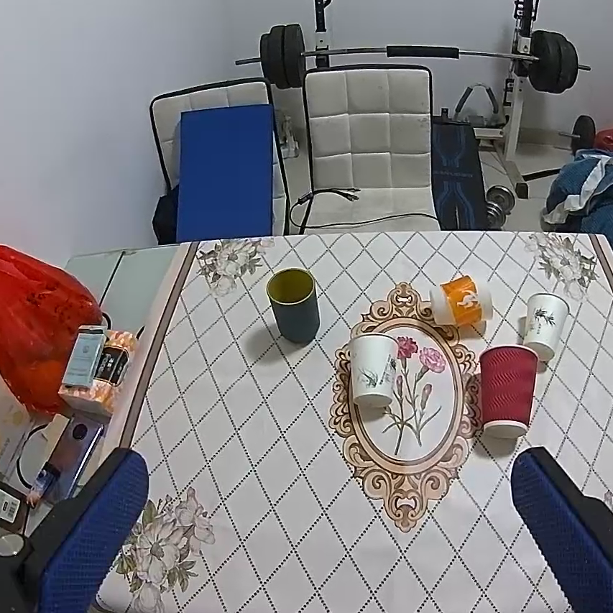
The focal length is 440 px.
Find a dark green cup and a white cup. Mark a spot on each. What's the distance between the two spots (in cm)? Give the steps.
Dark green cup: pixel (294, 305), depth ≈ 62.4 cm
White cup: pixel (373, 370), depth ≈ 59.5 cm
Offset in the image plane ≈ 14.1 cm
Depth offset = 62.4 - 59.5 = 2.9 cm
Total distance = sqrt(offset in the image plane^2 + depth offset^2) = sqrt(14.1^2 + 2.9^2) = 14.4 cm
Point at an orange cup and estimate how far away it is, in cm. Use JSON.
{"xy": [461, 300], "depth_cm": 64.9}
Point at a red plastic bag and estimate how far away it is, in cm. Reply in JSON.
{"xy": [17, 311], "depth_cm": 59.2}
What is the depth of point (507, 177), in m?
2.16
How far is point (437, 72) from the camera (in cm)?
208.8
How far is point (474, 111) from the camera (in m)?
2.24
